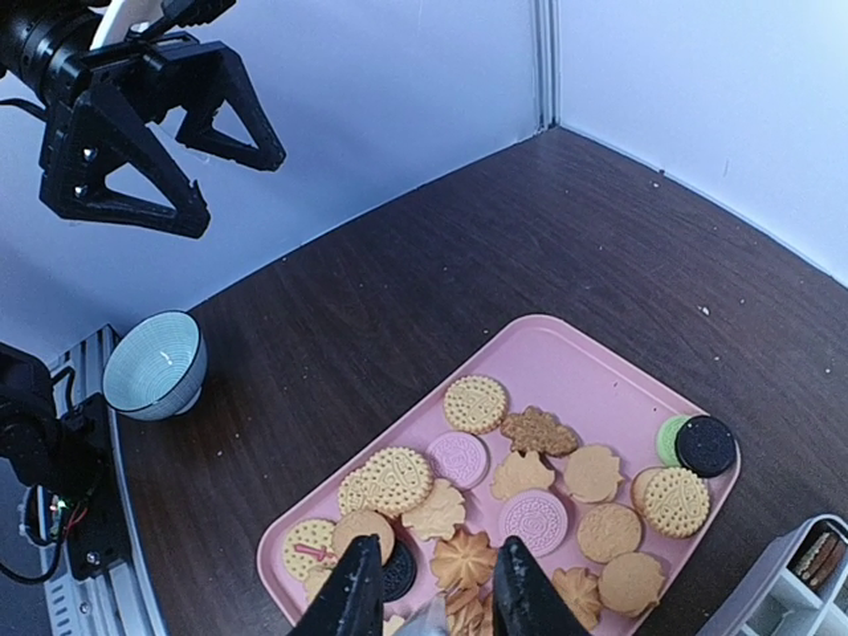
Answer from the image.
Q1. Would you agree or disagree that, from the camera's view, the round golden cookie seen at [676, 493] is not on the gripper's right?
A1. Disagree.

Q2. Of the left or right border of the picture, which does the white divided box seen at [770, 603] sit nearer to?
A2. Right.

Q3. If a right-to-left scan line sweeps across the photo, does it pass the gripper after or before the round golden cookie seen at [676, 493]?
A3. After.

